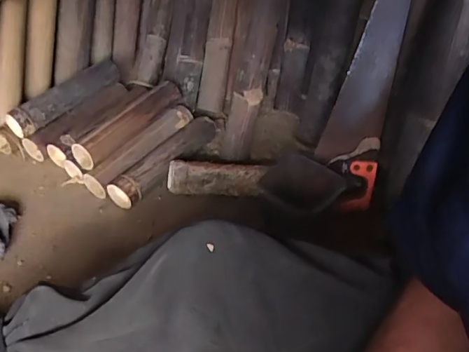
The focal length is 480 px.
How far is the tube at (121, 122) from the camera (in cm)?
96.3
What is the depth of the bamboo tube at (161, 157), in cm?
95.7
